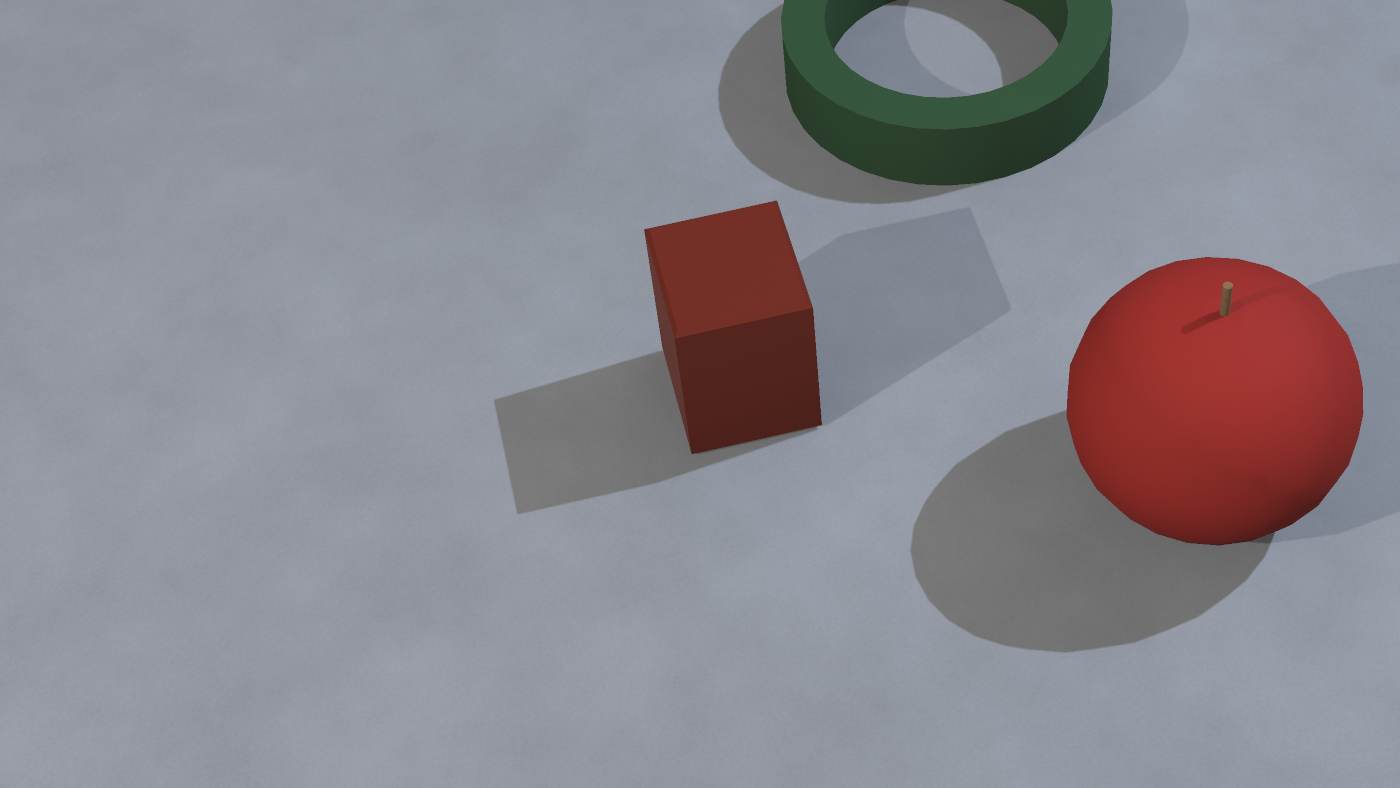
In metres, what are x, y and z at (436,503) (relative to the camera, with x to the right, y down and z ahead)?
(-0.074, 0.031, 0.650)

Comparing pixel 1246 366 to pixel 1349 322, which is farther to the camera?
pixel 1349 322

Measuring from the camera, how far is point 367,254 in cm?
71.4

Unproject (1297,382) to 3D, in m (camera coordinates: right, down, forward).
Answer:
(0.147, -0.003, 0.570)

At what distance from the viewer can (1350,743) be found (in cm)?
57.7

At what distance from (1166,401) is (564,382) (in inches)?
7.30

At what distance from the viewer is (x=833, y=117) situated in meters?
0.71

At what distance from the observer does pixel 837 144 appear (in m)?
0.72

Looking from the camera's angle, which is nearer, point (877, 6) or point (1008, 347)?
point (1008, 347)

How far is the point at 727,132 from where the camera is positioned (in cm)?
73.4

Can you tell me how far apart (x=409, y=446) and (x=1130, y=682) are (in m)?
0.21

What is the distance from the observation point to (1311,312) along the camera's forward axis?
58.3cm

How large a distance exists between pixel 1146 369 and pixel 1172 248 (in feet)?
0.39

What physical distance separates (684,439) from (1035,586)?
110mm

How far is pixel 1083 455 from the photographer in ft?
1.97

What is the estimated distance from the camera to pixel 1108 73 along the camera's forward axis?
0.73m

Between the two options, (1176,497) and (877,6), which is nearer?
(1176,497)
